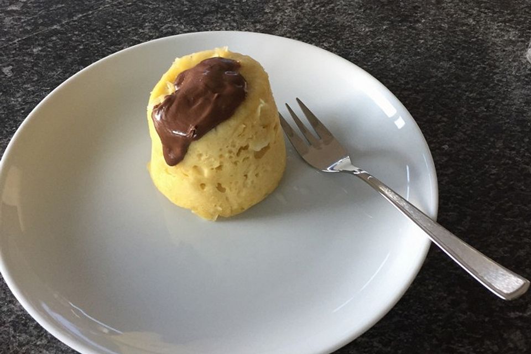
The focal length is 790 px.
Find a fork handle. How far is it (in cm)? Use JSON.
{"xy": [454, 246], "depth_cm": 33.7}
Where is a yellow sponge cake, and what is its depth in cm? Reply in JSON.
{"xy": [215, 134], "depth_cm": 37.2}
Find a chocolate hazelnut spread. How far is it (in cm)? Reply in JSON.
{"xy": [198, 104], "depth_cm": 36.6}
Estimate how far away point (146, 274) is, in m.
0.370
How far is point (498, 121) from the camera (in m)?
0.450
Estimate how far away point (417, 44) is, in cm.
50.7
